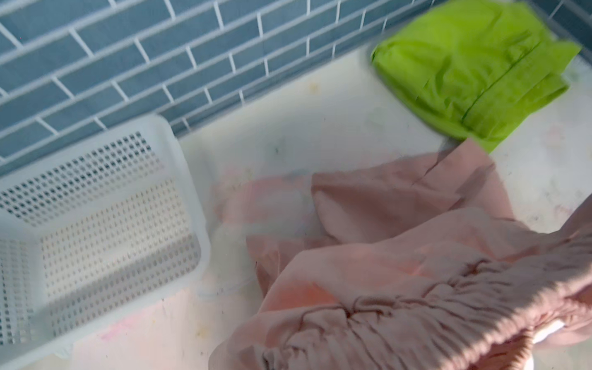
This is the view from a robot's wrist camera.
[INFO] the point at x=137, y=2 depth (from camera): 37.4 cm
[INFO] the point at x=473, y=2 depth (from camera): 57.8 cm
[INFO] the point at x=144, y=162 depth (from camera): 49.3 cm
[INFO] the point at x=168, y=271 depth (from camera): 43.9 cm
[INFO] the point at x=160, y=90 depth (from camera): 48.1 cm
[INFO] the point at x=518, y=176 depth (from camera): 49.8 cm
